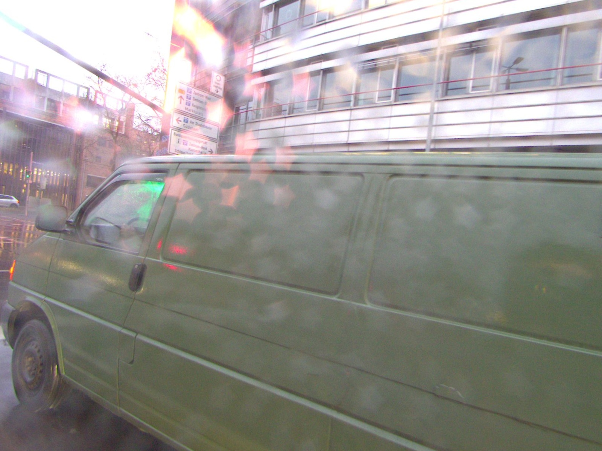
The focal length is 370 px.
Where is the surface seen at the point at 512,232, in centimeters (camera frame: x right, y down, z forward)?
(67, 2, 114)

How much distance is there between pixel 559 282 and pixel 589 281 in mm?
79

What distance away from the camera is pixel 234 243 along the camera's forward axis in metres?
1.74

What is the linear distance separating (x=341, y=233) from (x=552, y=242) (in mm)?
720

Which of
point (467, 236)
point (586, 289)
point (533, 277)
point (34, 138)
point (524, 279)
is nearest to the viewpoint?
point (586, 289)

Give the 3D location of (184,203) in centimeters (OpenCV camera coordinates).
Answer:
(-66, -12, 214)

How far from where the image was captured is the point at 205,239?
1.98m

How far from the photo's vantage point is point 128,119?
48.5 feet

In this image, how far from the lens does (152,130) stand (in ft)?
49.9

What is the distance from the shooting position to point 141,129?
1506cm

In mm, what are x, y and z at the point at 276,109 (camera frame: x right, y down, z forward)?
(-120, -544, 1829)

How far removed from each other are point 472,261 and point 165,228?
5.28 ft

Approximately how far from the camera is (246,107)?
1.97 meters

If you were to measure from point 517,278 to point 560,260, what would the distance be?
0.56 ft

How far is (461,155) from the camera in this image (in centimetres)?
148

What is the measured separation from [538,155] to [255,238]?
3.74 feet

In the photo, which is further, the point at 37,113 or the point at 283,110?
the point at 37,113

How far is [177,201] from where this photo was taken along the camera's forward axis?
7.03ft

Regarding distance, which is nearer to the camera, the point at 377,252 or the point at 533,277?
the point at 533,277

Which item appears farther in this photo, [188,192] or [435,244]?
[188,192]

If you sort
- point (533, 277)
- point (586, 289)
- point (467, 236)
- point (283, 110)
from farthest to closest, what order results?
point (283, 110)
point (467, 236)
point (533, 277)
point (586, 289)

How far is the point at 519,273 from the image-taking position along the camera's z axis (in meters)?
1.11

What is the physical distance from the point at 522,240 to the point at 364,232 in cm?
51
